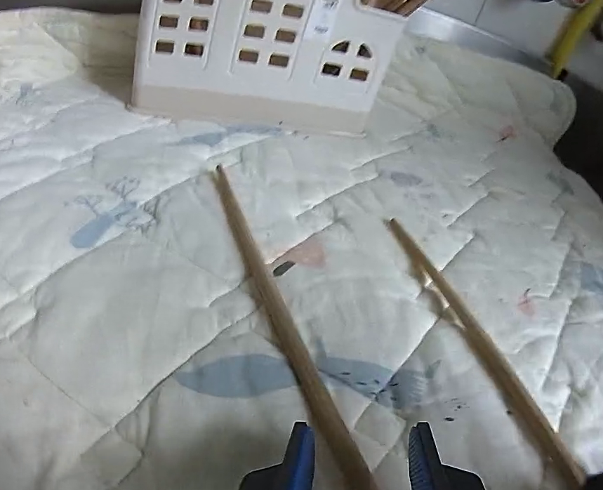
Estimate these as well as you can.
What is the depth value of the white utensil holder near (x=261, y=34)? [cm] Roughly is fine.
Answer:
I'd say 28 cm.
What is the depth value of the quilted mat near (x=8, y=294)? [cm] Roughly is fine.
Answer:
I'd say 15 cm.
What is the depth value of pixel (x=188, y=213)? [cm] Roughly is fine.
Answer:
I'd say 21 cm.
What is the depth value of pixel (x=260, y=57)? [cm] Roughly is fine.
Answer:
I'd say 29 cm.
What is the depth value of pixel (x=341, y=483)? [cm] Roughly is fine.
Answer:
I'd say 12 cm.
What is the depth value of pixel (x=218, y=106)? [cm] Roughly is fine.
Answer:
I'd say 31 cm.
